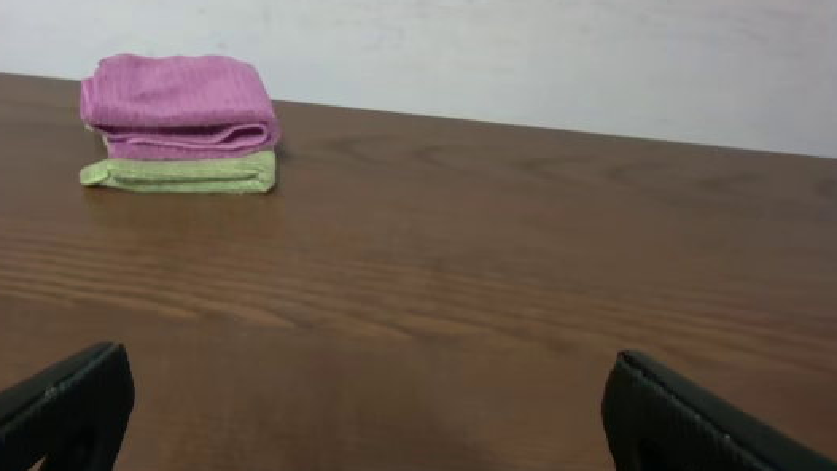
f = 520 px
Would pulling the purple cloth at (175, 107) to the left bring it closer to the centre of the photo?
No.
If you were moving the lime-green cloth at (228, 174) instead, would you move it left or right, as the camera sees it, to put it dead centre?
Right.
